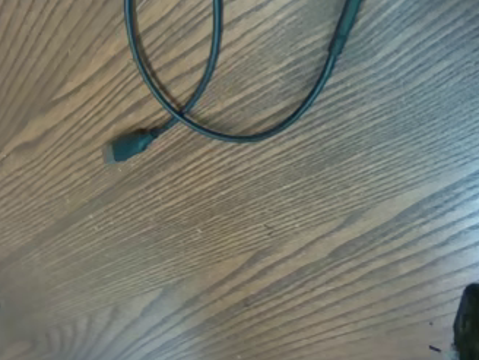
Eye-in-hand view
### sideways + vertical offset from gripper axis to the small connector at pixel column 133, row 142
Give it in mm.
Move the gripper 64 mm to the left and 65 mm down.

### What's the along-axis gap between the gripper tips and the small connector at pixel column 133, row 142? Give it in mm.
210 mm from the fingertips.

